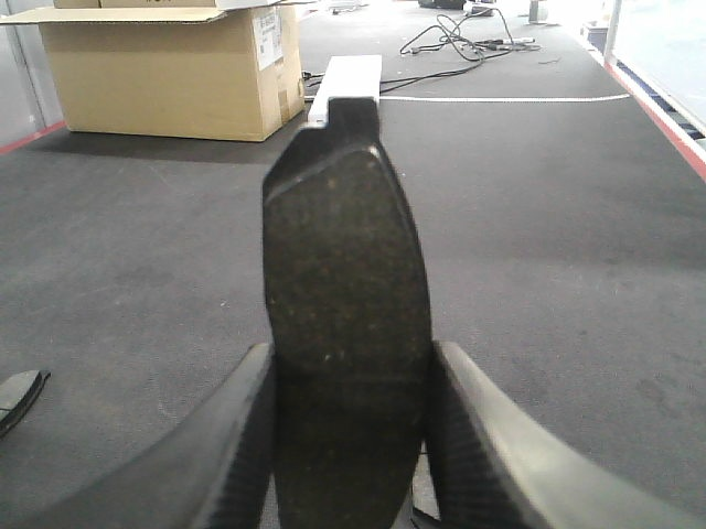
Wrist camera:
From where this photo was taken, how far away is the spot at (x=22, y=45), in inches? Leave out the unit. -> 48.2
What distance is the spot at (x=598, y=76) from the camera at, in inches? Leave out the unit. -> 57.0
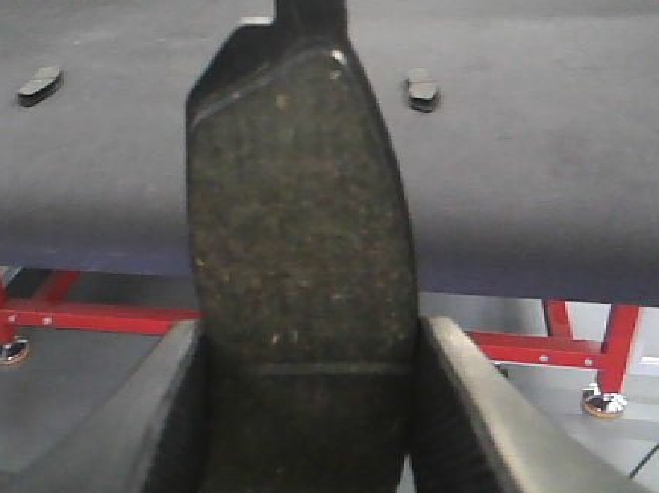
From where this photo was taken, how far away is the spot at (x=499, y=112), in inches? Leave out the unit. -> 33.5
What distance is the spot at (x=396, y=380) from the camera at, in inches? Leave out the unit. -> 4.7
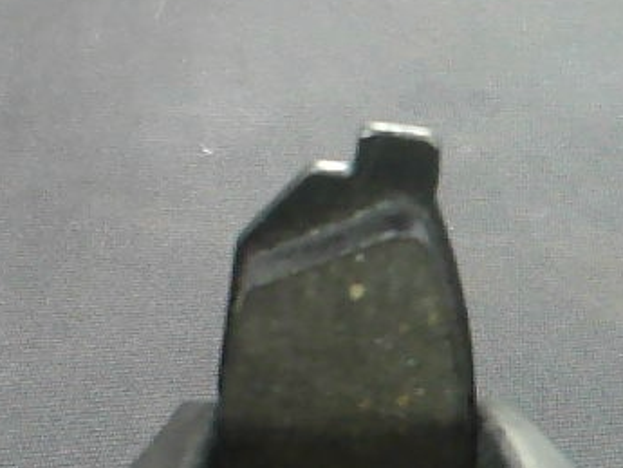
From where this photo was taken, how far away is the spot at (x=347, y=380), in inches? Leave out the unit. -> 4.5
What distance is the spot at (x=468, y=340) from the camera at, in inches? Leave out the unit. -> 4.6
